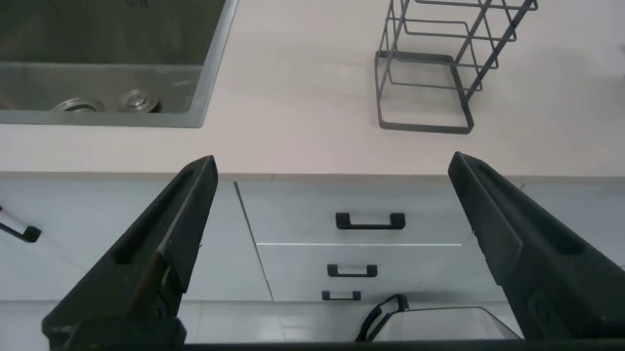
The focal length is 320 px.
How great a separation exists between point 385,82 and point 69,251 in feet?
2.190

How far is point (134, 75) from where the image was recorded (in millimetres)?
685

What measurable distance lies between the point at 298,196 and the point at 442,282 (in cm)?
53.0

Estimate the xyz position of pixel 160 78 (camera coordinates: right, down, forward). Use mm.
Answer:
(-316, -212, 676)

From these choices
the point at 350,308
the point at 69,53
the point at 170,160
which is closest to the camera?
the point at 170,160

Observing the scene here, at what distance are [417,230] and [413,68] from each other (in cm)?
25.5

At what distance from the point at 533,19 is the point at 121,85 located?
84.5 cm

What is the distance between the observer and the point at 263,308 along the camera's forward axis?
38.44 inches

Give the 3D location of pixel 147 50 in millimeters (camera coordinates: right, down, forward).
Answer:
(-352, -279, 693)

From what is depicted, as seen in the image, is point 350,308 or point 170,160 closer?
point 170,160

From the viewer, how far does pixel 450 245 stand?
22.28 inches

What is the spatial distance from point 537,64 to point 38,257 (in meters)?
1.009

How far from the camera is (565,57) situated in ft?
1.742

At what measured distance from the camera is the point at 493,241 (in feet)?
0.322

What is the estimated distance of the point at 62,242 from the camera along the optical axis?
0.589 metres

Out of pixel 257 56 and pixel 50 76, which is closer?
pixel 257 56

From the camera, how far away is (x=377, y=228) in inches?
18.71

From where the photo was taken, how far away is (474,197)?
0.110m

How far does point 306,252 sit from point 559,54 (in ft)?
1.841

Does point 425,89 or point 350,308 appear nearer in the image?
point 425,89

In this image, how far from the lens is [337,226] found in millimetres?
472

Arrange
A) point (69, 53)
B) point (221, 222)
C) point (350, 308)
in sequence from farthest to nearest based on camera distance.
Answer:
point (350, 308) → point (69, 53) → point (221, 222)

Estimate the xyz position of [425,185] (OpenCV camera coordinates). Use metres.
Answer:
(0.147, 0.010, 0.401)
